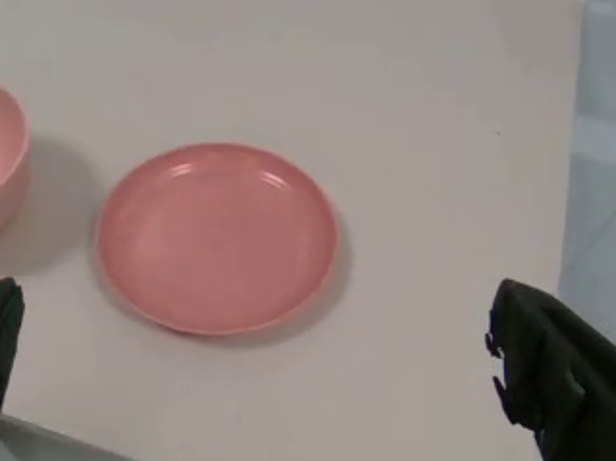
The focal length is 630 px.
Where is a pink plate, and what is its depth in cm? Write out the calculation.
Location: (215, 224)
Endpoints: (97, 240), (336, 240)
Size in pixels = 336 - 97 = 239 px
True size ≈ 16.5 cm
Distance = focal length × true size / size in pixels = 630 × 16.5 / 239 = 43.5 cm
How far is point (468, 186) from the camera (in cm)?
48.0
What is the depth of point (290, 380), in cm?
39.1
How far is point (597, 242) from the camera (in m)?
0.845
